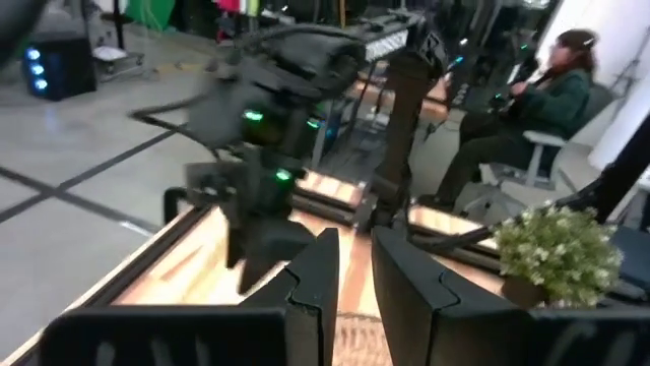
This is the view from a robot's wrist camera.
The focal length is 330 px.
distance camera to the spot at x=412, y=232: 78.6 centimetres
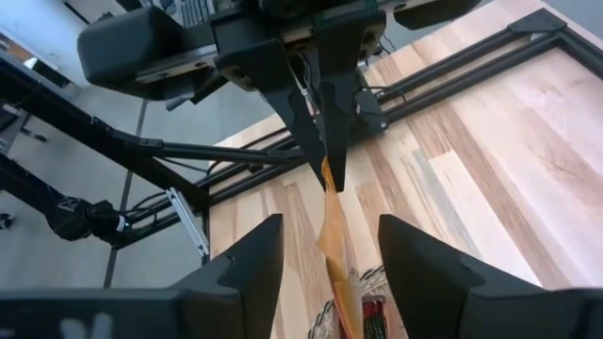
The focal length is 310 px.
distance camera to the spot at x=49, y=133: 381.0 centimetres
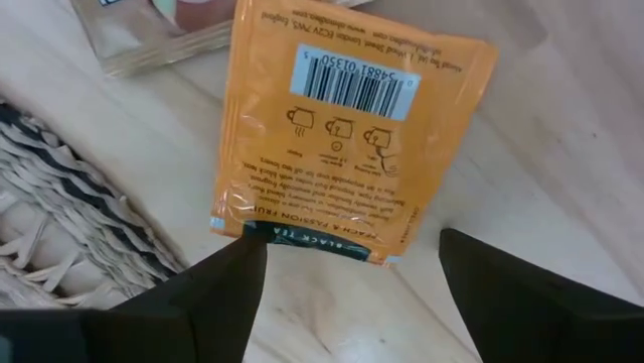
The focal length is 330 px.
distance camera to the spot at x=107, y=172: 10.6 centimetres
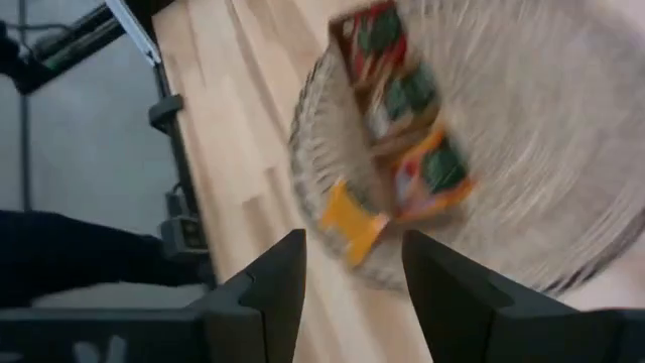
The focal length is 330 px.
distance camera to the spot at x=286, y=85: 43.8 centimetres
